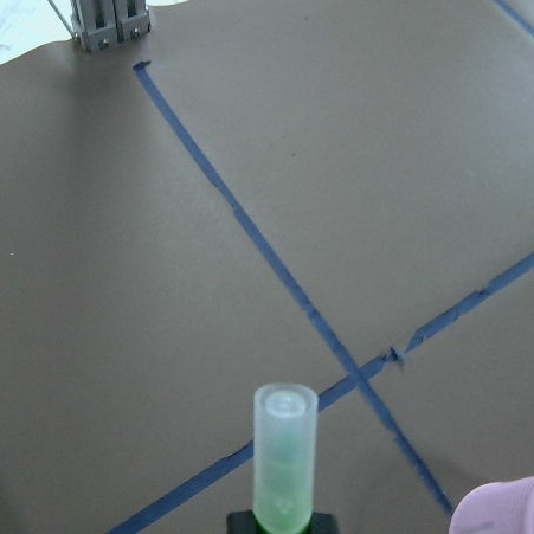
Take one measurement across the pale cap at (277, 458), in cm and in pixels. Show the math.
Actual size ~ 1.7 cm
Edge pixels: (253, 458), (315, 458)
Size in the image = 315 - 253 = 62 px
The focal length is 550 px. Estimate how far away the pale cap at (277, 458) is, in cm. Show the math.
Depth = focal length * actual size / size in the image = 550 * 1.7 / 62 = 15.1 cm
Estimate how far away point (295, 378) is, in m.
0.408
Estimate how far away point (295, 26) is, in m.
0.635
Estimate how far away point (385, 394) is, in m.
0.409
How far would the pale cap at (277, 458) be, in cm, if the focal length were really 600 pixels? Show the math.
Depth = focal length * actual size / size in the image = 600 * 1.7 / 62 = 16.5 cm
